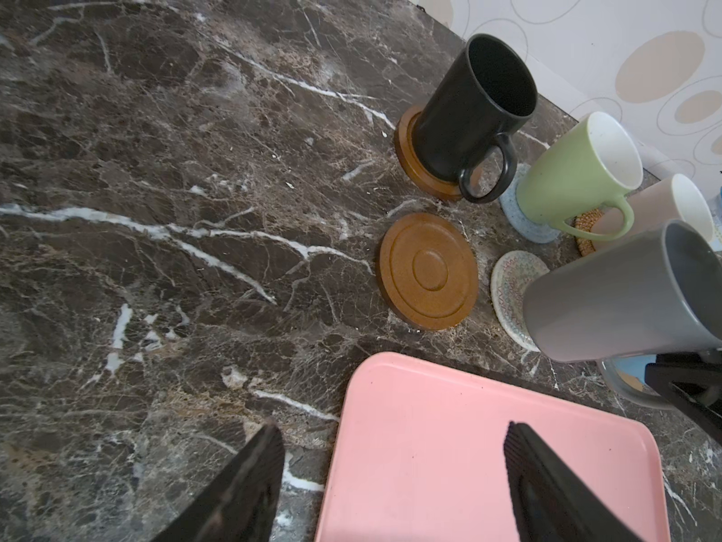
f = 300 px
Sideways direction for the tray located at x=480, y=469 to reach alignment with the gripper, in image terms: left.
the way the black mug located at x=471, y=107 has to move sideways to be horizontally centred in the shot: left.
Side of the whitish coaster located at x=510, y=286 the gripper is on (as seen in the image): left
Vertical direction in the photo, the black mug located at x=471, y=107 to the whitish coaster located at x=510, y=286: down.
